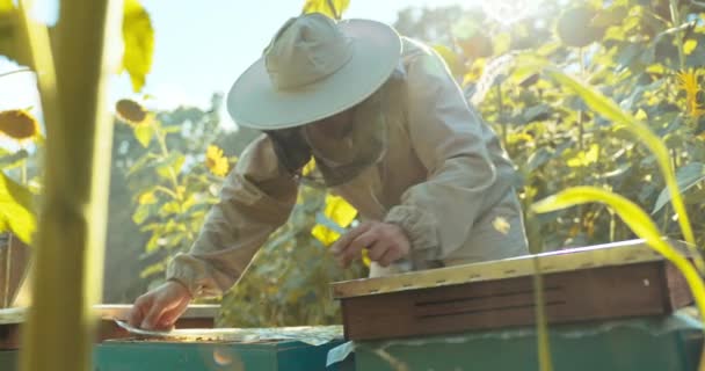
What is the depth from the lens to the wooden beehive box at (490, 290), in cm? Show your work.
Edges: (341, 305), (680, 274)
Physical size parallel to the image plane ≈ 29.5 cm
Apparent size = √((680 - 341)² + (305 - 274)²) = 340 px
Focal length ≈ 780 px
Distance = focal length × physical size / apparent size = 780 × 29.5 / 340 = 67.7 cm
